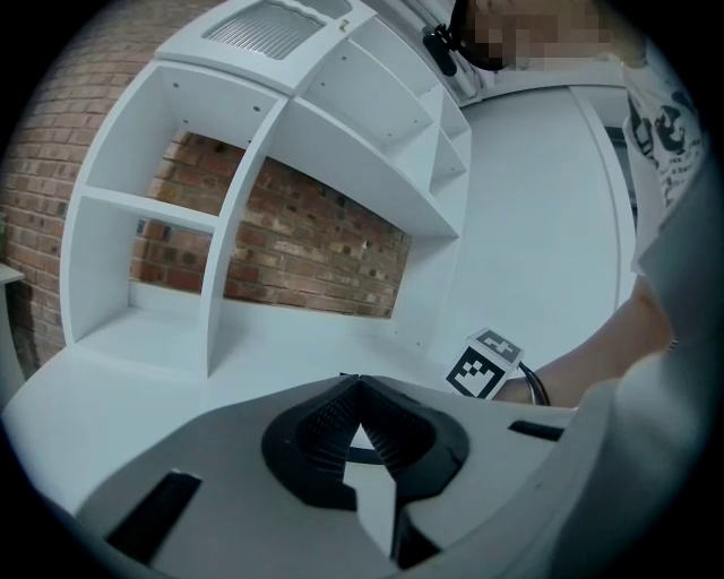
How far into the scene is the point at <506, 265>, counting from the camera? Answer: Around 512 mm.
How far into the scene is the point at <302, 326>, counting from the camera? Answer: Around 542 mm.
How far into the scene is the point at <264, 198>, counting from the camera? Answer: Around 466 mm.
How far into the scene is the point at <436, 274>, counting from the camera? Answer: Around 696 mm.
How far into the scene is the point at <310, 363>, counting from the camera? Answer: Around 386 mm.
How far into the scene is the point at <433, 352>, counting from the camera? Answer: Around 651 mm.
